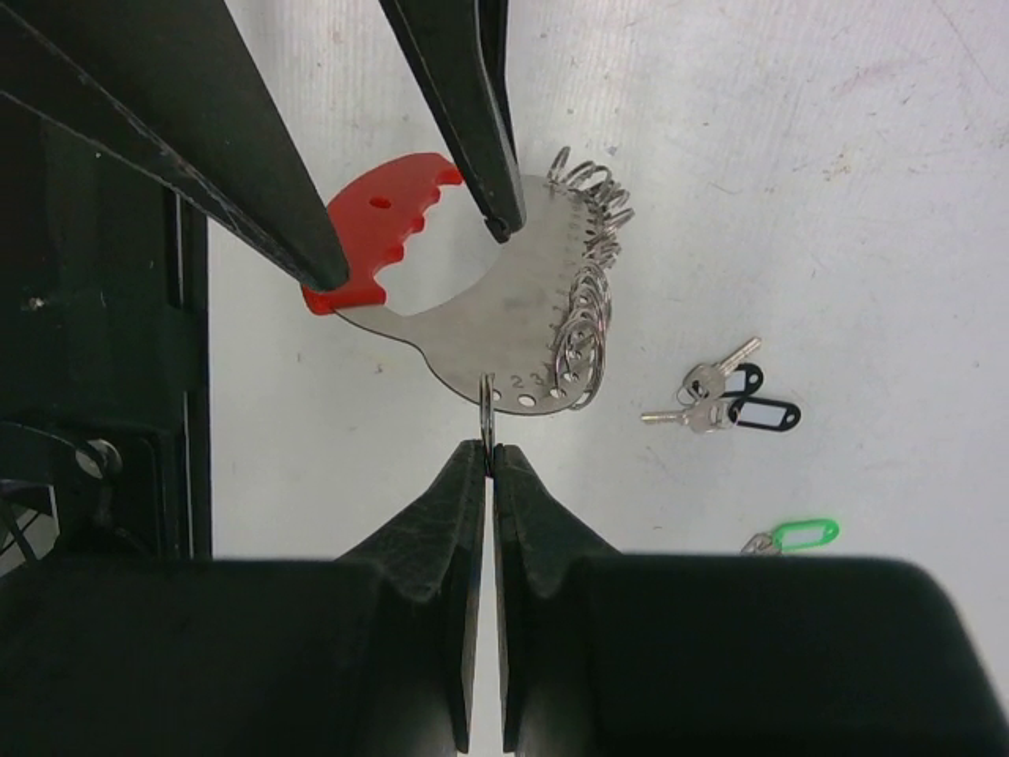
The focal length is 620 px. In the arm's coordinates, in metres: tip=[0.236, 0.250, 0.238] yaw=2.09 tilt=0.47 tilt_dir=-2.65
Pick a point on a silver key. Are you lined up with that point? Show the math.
Silver key: at (705, 382)
Spot straight below the gripper: (488, 252)
Gap right in the image ≈ 0.137 m
Gap up in the image ≈ -0.081 m
Image right, in the arm's axes = (cos(yaw), sin(yaw)) = (cos(2.09), sin(2.09)) = (-0.496, 0.868)
Image up, in the arm's axes = (-sin(yaw), cos(yaw)) = (-0.868, -0.496)
Move = gap right × image right + gap up × image up = 0.137 × (-0.496, 0.868) + (-0.081) × (-0.868, -0.496) = (0.002, 0.159) m
Goal = tip + move = (0.236, 0.250) + (0.002, 0.159) = (0.238, 0.409) m
Distance to move = √(0.002² + 0.159²) = 0.159 m
Lined up (within 0.02 m)? 0.159 ≥ 0.02, so no
